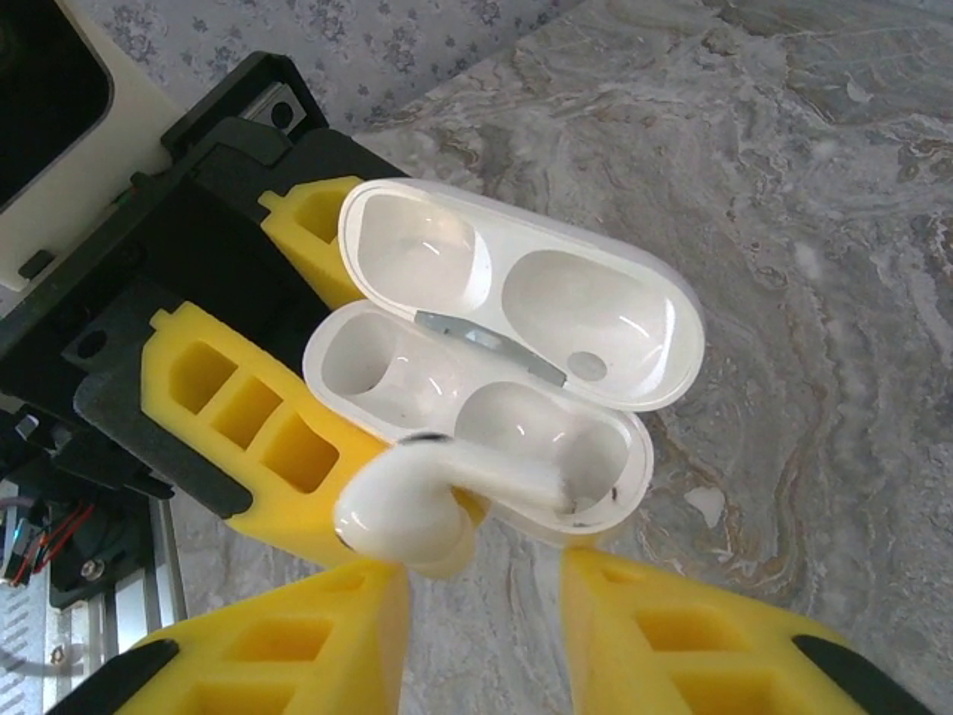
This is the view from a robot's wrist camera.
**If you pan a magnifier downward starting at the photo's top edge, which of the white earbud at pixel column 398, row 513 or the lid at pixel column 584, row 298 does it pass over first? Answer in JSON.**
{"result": "the lid"}

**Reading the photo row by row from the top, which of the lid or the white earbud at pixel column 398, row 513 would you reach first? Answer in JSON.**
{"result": "the lid"}

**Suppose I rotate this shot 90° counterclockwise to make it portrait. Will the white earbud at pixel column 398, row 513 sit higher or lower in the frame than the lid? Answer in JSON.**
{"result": "lower"}

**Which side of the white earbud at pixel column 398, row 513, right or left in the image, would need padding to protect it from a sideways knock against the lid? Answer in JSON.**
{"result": "right"}

